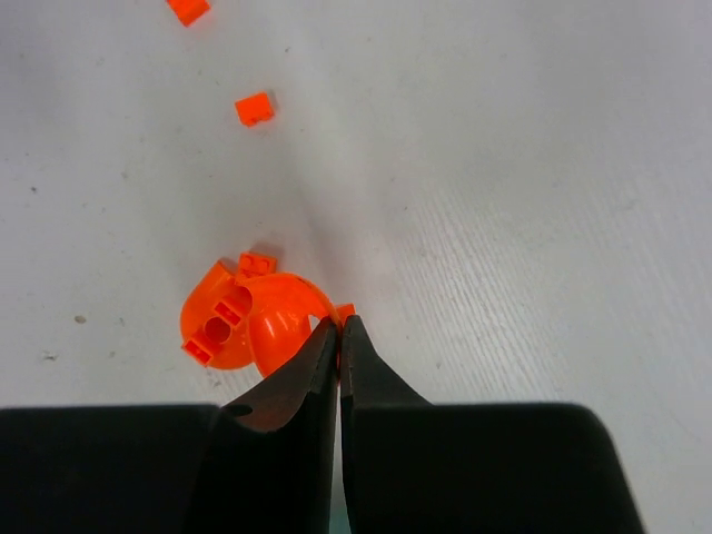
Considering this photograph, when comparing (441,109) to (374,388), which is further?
(441,109)

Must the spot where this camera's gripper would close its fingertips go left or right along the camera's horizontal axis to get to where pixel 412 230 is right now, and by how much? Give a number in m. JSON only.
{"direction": "right", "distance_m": 0.032}

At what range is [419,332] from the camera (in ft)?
0.730

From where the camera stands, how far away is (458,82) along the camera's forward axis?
0.696 feet

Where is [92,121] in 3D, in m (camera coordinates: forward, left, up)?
(0.220, 0.134, 0.075)

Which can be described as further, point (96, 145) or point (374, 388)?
point (96, 145)

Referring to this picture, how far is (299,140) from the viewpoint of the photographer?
0.712 feet

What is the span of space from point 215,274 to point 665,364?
23.1cm

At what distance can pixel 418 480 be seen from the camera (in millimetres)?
31

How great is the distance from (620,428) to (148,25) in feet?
1.026

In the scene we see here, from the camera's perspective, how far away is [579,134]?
0.696 ft

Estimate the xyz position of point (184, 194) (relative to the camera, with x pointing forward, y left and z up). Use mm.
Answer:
(221, 88, 38)

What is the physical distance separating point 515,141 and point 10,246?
0.864 feet

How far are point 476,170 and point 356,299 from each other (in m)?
0.087

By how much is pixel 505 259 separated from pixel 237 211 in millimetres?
136

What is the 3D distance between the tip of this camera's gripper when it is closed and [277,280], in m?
0.031

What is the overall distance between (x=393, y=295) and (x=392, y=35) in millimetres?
127

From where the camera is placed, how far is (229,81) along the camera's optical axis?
21.6 cm

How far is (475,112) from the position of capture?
0.213 m

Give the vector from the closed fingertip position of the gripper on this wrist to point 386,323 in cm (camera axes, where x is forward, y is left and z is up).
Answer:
(7.4, -2.0, -0.8)

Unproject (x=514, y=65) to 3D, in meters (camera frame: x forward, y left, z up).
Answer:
(0.211, -0.075, 0.099)

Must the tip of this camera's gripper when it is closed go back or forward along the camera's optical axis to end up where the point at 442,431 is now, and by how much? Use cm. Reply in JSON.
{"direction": "back", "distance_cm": 11.6}

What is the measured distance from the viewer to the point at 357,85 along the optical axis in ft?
0.702

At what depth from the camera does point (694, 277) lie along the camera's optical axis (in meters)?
0.216
